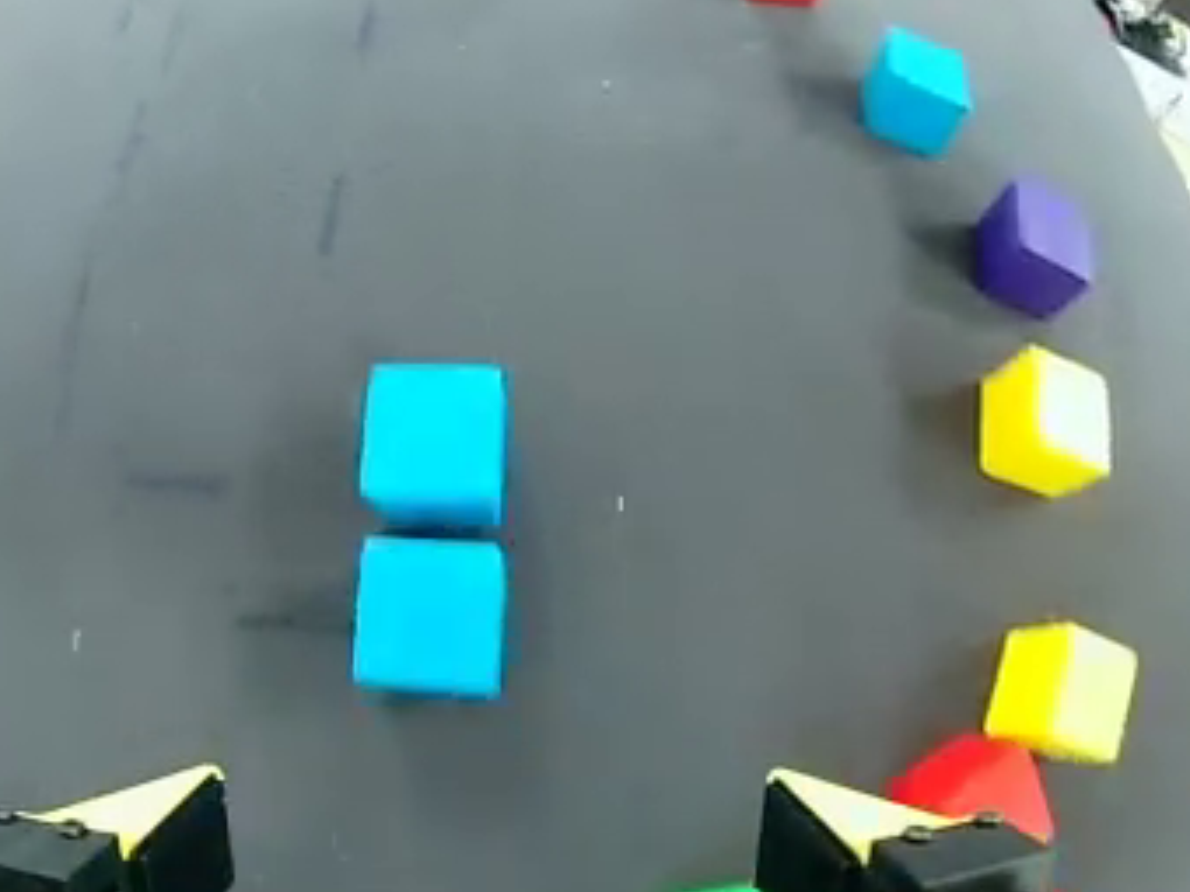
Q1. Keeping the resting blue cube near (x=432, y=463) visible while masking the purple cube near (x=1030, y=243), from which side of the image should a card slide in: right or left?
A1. Right.

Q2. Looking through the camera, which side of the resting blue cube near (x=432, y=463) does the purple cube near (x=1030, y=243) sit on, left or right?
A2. Right.

